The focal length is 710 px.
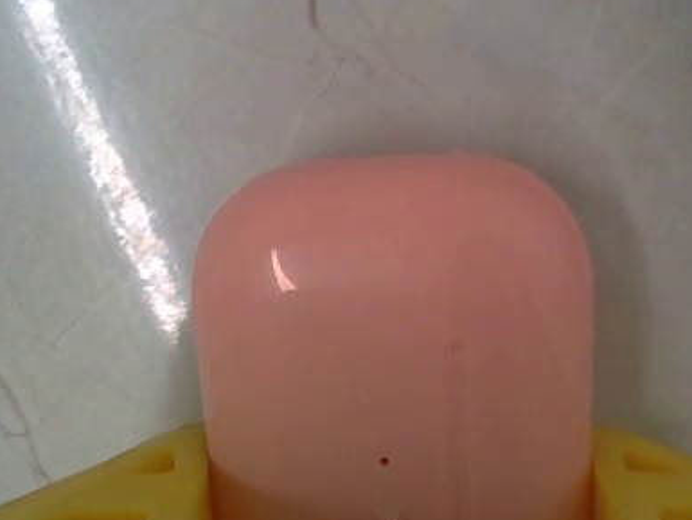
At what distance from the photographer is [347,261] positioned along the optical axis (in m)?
0.07

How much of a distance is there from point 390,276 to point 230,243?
1.7 cm

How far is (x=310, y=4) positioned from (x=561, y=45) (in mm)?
32

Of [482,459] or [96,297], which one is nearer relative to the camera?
[482,459]

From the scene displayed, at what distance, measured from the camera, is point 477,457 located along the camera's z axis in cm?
7.2

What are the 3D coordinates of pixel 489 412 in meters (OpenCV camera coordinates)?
(0.014, 0.015, 0.071)

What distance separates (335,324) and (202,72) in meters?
0.04

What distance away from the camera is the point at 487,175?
0.07 m

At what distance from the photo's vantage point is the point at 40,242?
98 millimetres

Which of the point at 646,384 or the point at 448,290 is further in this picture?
the point at 646,384

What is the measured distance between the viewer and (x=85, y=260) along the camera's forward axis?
9.8 centimetres

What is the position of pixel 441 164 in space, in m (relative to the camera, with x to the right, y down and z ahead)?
(0.010, -0.010, 0.074)

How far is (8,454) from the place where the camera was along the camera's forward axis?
0.344ft

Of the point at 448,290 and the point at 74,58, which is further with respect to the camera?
the point at 74,58

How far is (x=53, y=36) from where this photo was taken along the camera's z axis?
0.09 m

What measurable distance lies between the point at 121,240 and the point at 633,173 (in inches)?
2.66

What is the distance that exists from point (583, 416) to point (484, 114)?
0.04m

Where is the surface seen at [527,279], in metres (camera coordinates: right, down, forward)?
(0.018, 0.002, 0.069)

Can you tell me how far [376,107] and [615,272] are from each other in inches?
1.48

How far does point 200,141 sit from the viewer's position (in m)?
0.09

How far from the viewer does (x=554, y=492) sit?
74 mm
